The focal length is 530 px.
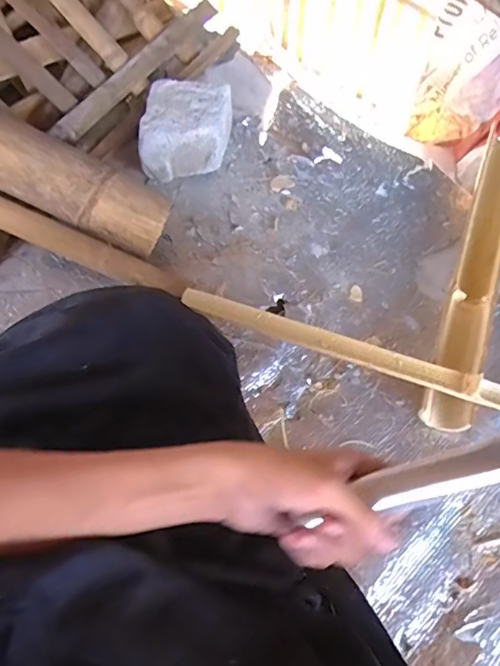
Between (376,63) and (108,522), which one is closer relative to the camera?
(108,522)

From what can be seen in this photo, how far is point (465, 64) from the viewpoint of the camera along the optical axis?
1.17m

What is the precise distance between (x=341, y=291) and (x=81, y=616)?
1.588 ft

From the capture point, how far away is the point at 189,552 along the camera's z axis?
0.42m

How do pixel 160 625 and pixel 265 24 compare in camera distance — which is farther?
pixel 265 24

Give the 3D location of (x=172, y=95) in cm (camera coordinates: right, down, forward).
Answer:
(-11.0, -33.6, 74.4)

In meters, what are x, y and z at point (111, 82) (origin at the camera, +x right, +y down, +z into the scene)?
(-0.198, -0.358, 0.755)

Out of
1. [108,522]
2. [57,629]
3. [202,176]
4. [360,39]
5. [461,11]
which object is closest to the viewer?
[57,629]

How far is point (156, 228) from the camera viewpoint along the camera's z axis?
653mm

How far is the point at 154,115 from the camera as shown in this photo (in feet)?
2.38

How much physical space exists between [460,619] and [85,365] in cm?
43.8

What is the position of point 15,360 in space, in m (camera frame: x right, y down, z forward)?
(-0.201, 0.024, 0.452)

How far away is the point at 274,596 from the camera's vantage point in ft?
1.42

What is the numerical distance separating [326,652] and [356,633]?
0.155 ft

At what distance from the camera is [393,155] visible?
0.83m

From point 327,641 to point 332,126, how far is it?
2.347 feet

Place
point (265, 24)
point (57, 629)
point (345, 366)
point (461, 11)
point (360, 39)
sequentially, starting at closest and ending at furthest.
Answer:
point (57, 629), point (345, 366), point (461, 11), point (360, 39), point (265, 24)

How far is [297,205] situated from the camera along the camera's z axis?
76.1 cm

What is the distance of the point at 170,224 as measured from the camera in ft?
2.38

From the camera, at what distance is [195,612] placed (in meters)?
0.38

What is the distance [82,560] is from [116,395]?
0.14 metres

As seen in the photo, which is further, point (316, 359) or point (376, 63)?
point (376, 63)

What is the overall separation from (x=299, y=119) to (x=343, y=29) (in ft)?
3.22
